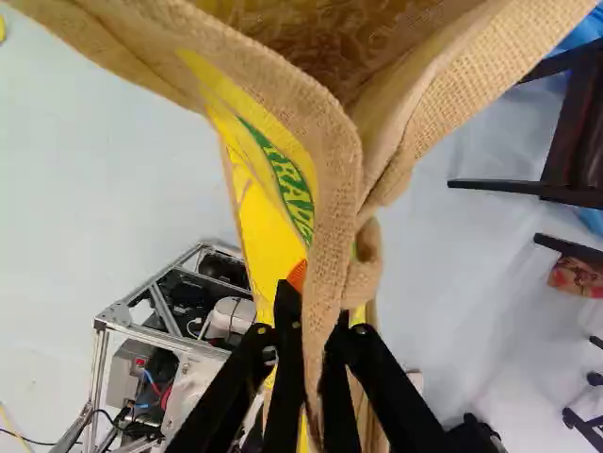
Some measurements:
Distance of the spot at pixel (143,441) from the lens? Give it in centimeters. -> approximately 48.3 cm
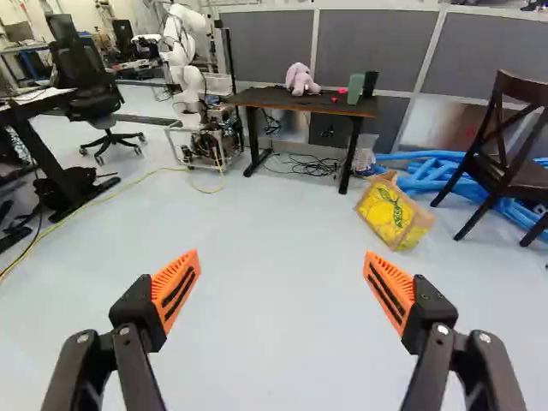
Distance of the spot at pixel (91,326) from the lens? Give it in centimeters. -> approximately 90.6 cm
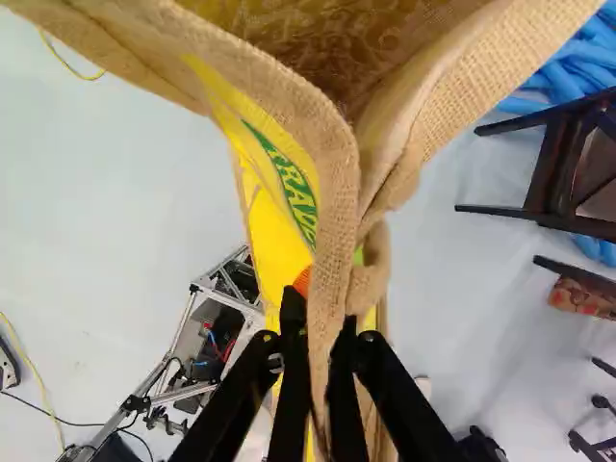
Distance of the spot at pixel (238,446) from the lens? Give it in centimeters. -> approximately 9.8 cm
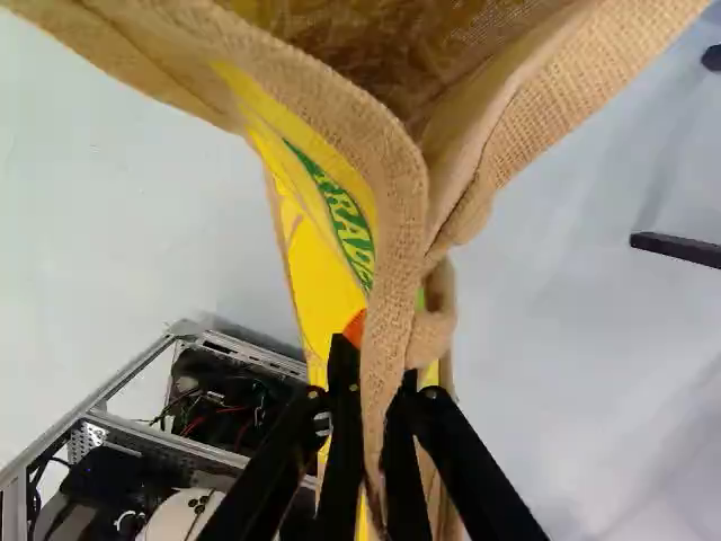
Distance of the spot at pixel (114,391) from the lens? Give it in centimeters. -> approximately 42.5 cm
